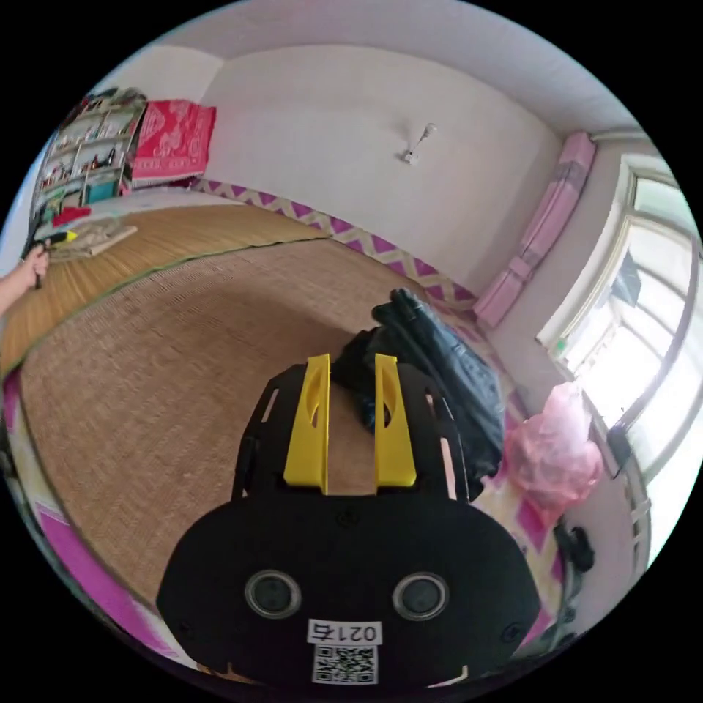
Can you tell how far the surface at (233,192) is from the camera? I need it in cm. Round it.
185
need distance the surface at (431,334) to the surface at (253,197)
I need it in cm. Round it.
273
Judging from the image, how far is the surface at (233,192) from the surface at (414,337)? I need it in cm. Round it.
297
